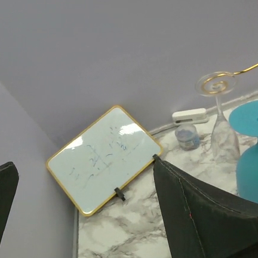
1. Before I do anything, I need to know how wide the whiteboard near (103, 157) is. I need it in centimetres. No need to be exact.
Maybe 21 cm.
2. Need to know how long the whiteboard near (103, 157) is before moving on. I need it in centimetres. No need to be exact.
I'd guess 30 cm.
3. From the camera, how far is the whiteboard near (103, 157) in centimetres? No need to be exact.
The whiteboard near (103, 157) sits about 69 cm away.
